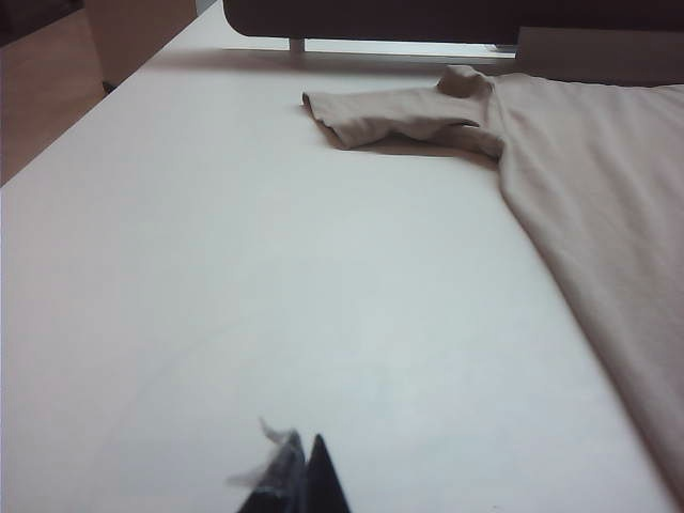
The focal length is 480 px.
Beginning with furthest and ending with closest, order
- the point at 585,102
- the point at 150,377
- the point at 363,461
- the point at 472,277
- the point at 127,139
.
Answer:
the point at 585,102, the point at 127,139, the point at 472,277, the point at 150,377, the point at 363,461

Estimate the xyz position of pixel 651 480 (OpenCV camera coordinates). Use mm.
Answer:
(134, 99, 216)

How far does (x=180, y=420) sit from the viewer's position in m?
0.24

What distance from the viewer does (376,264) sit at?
1.099 ft

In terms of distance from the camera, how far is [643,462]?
0.22 metres

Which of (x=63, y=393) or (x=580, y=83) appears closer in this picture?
(x=63, y=393)

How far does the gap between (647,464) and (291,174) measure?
0.33 m

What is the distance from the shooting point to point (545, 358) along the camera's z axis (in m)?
0.27

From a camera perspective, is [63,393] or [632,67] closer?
[63,393]

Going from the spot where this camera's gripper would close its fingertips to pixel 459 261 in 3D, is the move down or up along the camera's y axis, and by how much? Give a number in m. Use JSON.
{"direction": "up", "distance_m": 0.035}

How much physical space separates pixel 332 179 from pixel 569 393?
0.26 m

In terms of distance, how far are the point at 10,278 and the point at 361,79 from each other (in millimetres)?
476

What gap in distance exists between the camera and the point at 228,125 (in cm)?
51.8

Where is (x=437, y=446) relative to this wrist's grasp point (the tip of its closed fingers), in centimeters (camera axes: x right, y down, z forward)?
(5.0, 5.0, 13.3)

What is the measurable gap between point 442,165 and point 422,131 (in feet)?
0.14

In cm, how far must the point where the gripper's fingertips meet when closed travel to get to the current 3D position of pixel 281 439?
14.5

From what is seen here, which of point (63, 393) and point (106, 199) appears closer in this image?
point (63, 393)

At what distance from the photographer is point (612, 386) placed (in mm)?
257

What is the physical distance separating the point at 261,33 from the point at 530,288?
1.942 feet

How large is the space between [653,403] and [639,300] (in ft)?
0.27

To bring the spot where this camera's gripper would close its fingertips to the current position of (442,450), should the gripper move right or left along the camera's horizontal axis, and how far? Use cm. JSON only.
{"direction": "right", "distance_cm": 5.2}

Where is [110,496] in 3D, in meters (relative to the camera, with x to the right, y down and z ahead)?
(-0.102, 0.102, 0.207)

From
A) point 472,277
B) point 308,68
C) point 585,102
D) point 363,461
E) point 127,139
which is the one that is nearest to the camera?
point 363,461

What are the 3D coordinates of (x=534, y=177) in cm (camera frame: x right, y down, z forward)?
(15.9, -6.9, 42.2)

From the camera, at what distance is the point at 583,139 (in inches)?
19.52

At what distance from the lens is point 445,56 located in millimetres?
738

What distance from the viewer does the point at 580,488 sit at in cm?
21.3
